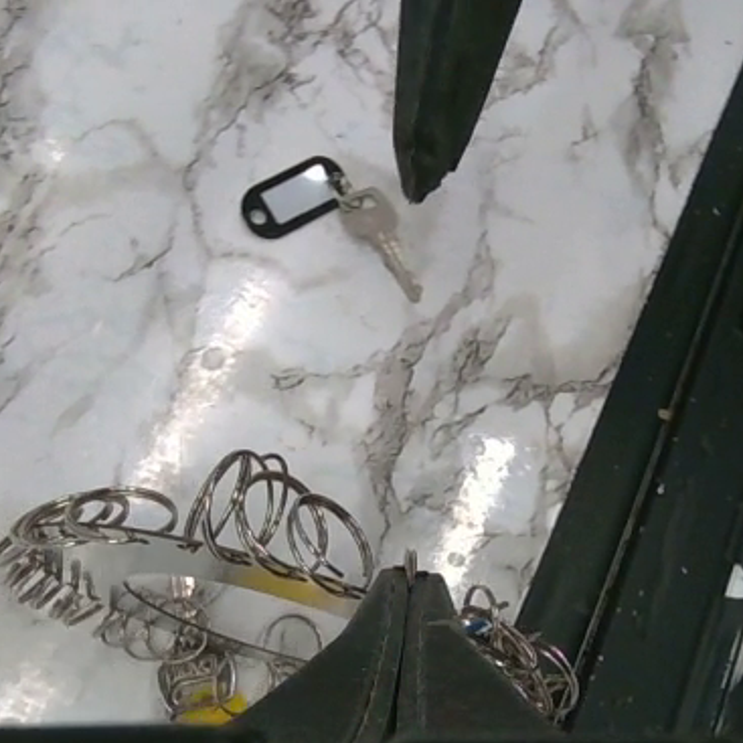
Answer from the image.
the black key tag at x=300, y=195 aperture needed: 2.4 centimeters
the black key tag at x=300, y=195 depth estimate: 32.8 centimeters
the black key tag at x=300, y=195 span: 4.6 centimeters
